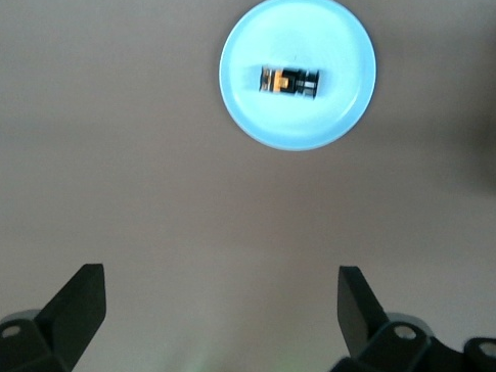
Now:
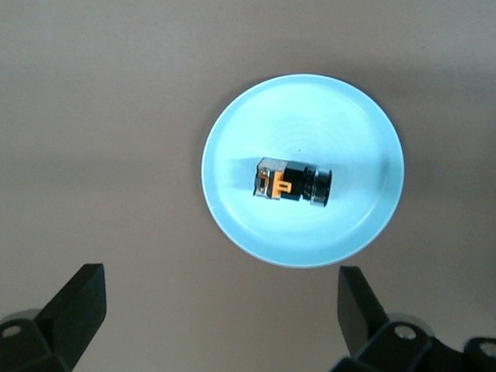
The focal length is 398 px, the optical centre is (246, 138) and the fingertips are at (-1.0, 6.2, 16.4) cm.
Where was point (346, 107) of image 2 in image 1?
[332, 22]
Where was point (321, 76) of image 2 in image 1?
out of view
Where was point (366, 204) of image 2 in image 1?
[347, 100]
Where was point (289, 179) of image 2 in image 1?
[286, 75]
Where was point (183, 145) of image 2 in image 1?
[203, 57]
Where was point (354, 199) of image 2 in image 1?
[338, 95]
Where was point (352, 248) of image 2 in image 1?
[337, 133]
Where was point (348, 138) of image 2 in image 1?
[333, 46]
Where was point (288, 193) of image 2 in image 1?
[285, 88]
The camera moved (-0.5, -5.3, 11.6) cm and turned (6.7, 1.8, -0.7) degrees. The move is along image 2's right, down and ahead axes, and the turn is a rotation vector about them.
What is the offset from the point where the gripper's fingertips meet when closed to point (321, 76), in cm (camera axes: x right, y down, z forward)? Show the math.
In image 1: out of view, so can't triangulate
Depth ≈ 34.7 cm
Right of the camera = (x − centre x) × depth ÷ focal length = (321 − 246) × 34.7 ÷ 398 = 6.5 cm
Down from the camera = (y − centre y) × depth ÷ focal length = (76 − 138) × 34.7 ÷ 398 = -5.4 cm
Offset = (right, down, depth) − fingertips = (6.5, -5.4, 34.7) − (-1.0, 6.2, 16.4) = (7.5, -11.6, 18.3) cm
Is that point where the fingertips would close? no
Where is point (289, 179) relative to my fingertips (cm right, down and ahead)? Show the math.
In image 1: (286, 75)
Lens distortion: small
Without the rotation = (286, 75) rotated by (-6.7, -1.8, 0.7) degrees = (273, 123)
Disparity in y = 123 − 179 = -56 px
Pixels from centre = 123 − 138 = -15 px
Depth = (focal length × move down − pixels from centre × move ahead) ÷ disparity = (398 × (-5.3) − (-15) × 11.6) ÷ (-56) = (-2109.4 − (-174)) ÷ (-56) = -1935.4 ÷ (-56) = 34.6 cm
Right of the camera = (x − centre x) × depth ÷ focal length = (289 − 246) × 34.6 ÷ 398 = 3.7 cm
Down from the camera = (y − centre y) × depth ÷ focal length = (179 − 138) × 34.6 ÷ 398 = 3.6 cm
Offset = (right, down, depth) − fingertips = (3.7, 3.6, 34.6) − (-1.0, 6.2, 16.4) = (4.7, -2.6, 18.2) cm
Is that point where the fingertips would close? no
